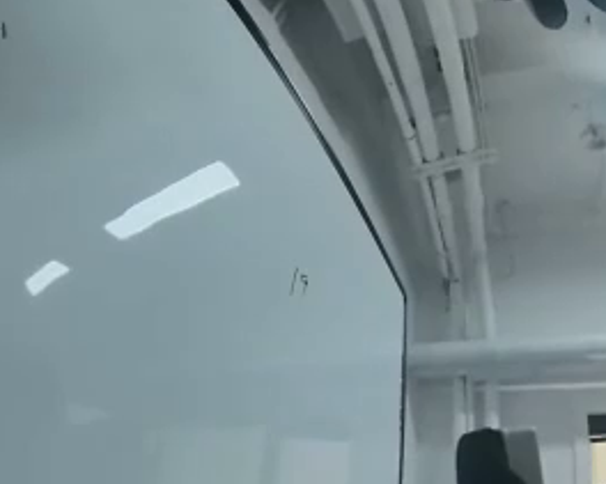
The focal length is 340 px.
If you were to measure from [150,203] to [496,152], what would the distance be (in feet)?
5.78

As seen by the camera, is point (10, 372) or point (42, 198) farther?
point (42, 198)

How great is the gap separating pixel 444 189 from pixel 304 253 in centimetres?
167.2

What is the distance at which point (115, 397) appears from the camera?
0.17 metres

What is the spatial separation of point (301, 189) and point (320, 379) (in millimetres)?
229

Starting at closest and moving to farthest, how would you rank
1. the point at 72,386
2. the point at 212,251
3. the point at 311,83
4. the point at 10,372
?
the point at 10,372 < the point at 72,386 < the point at 212,251 < the point at 311,83

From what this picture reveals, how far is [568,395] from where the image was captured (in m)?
1.79

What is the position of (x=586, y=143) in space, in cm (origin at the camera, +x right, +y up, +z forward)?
(149.4, 66.2, 166.3)

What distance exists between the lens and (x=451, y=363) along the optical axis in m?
1.85

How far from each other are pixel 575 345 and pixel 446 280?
3.255ft

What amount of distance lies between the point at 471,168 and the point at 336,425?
1715 mm

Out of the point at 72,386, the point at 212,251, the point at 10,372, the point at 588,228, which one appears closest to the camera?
the point at 10,372

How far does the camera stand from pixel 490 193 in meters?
2.57

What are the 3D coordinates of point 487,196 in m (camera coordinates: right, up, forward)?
(1.389, 0.423, 2.583)

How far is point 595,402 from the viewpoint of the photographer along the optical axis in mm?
1694

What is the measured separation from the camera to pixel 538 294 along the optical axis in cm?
212.8

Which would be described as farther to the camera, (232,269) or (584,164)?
(584,164)

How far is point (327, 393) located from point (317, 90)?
1356mm

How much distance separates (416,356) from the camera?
195.9 cm

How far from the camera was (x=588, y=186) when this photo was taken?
7.415 feet

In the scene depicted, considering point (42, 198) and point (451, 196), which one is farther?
point (451, 196)

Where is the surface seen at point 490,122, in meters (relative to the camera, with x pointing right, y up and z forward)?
(1.174, 0.844, 2.199)

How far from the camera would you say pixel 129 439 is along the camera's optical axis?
0.16 meters
